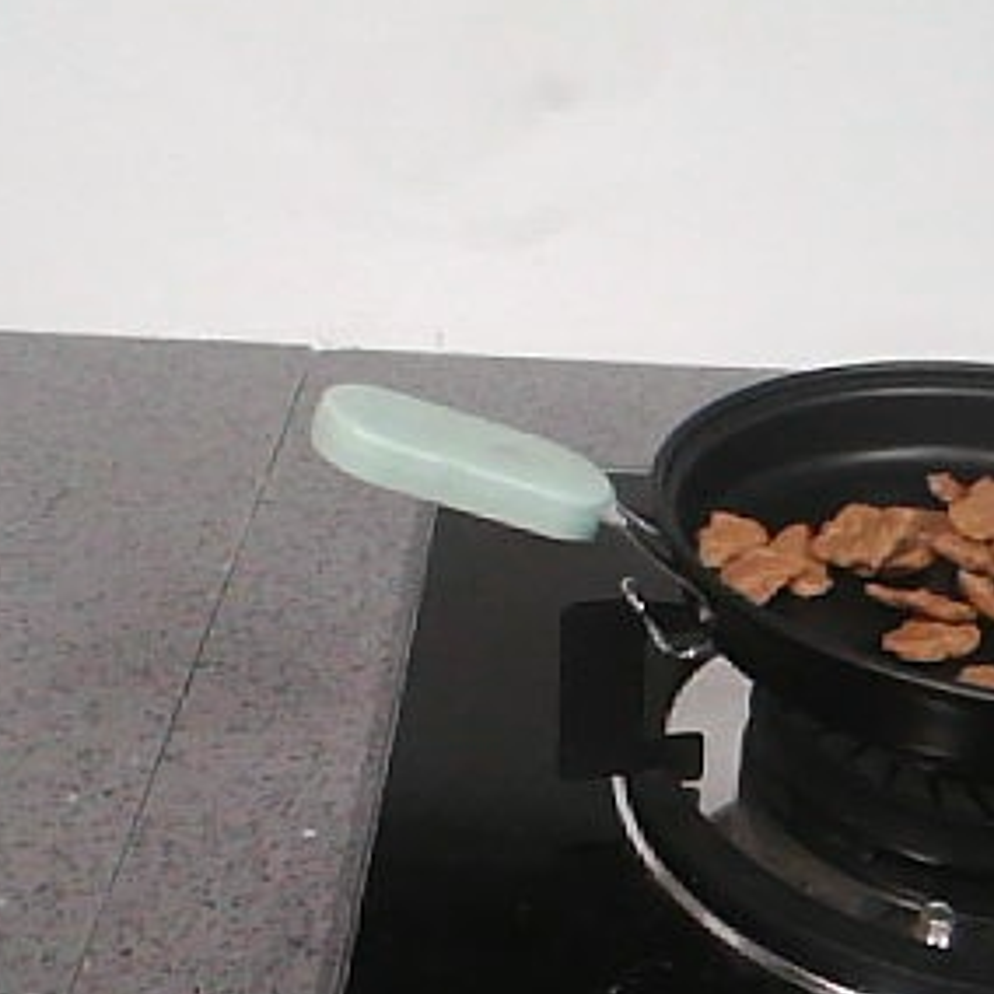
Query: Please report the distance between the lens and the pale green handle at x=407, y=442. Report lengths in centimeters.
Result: 34.6 centimeters.
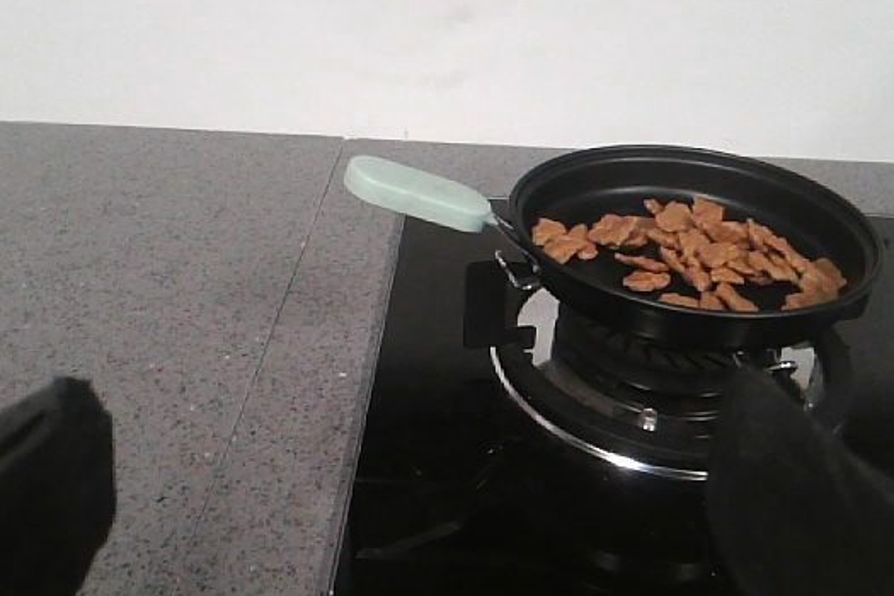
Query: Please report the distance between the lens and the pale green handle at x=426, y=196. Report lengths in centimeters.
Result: 34.8 centimeters.
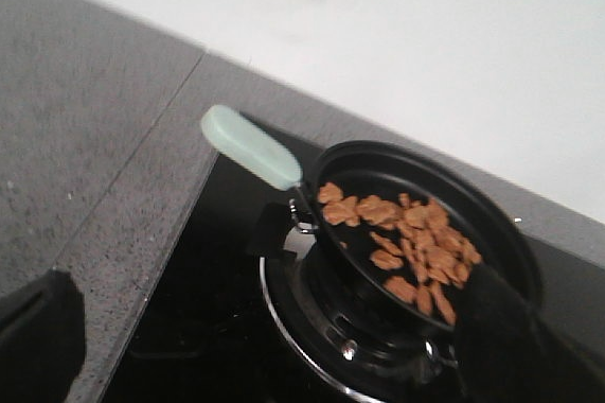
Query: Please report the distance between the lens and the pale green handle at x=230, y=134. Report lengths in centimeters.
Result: 27.2 centimeters.
